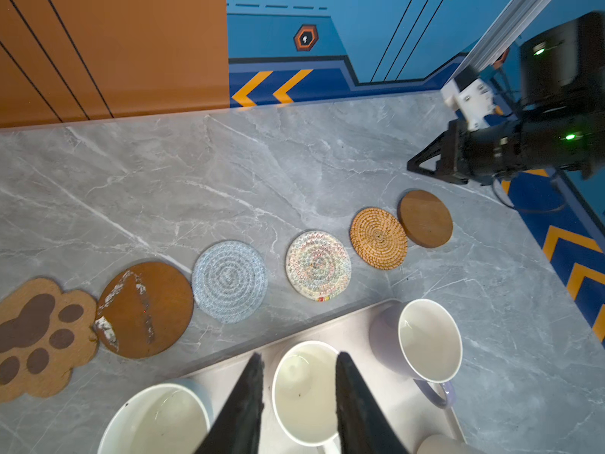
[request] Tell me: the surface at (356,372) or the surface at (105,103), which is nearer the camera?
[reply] surface at (356,372)
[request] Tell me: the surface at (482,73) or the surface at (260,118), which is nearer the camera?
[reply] surface at (260,118)
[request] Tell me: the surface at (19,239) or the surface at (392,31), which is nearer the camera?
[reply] surface at (19,239)
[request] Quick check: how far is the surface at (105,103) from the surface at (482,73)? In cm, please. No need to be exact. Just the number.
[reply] 82
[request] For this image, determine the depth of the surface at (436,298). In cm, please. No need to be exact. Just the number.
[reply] 43
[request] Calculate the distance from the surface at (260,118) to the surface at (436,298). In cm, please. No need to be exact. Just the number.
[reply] 44
